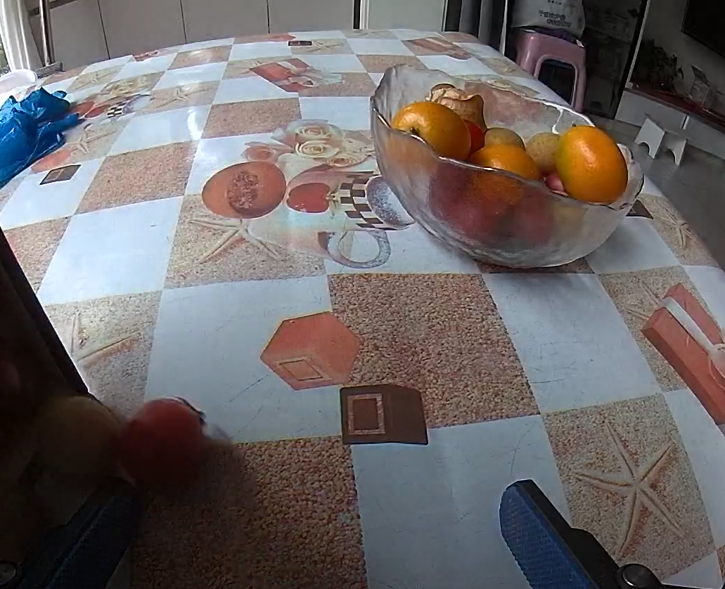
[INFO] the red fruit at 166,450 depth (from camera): 97 millimetres
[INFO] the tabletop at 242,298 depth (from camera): 154 millimetres
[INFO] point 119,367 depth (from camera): 128 millimetres
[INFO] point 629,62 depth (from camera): 1617 millimetres
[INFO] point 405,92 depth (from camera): 196 millimetres
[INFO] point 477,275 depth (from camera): 174 millimetres
